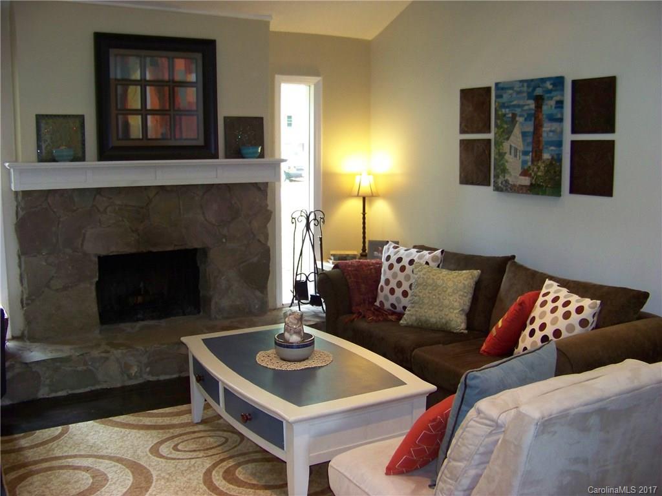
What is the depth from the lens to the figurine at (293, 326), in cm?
354.6
